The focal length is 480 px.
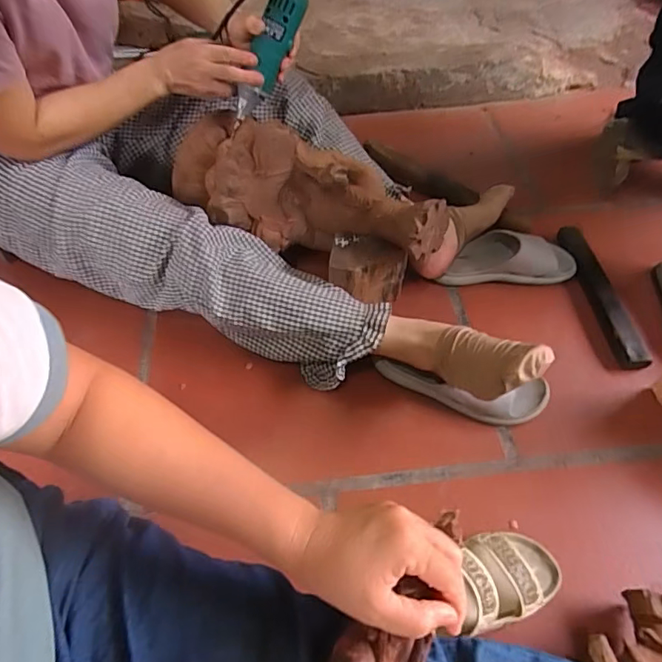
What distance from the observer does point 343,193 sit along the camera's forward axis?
72.3 cm

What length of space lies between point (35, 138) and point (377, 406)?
0.59m

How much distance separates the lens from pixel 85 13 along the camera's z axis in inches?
26.41

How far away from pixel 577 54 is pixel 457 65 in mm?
487

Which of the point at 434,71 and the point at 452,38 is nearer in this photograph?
the point at 434,71

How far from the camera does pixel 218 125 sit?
0.77m

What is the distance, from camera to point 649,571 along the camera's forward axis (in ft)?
1.88

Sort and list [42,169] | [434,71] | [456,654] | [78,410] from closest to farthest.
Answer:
[78,410], [456,654], [42,169], [434,71]

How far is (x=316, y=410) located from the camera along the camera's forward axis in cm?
70.3

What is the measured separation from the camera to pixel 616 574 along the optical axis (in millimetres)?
569

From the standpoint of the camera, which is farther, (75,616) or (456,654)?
(456,654)

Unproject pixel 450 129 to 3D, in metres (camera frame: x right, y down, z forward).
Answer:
(0.293, -0.494, 1.186)

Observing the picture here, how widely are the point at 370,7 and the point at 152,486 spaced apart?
1.60 m

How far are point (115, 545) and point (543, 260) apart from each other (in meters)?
0.74

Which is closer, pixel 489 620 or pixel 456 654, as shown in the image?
pixel 456 654

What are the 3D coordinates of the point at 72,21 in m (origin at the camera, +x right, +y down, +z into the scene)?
(-0.351, -0.421, 0.659)

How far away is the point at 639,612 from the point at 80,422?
0.56 m

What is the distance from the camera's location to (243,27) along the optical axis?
705 millimetres

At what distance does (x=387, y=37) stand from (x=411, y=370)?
1076 millimetres

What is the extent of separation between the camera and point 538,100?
1221 mm

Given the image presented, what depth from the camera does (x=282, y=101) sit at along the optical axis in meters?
0.81

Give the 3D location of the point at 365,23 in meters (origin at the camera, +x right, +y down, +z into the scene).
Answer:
(0.100, -0.894, 1.409)

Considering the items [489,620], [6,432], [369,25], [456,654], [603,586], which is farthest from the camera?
[369,25]
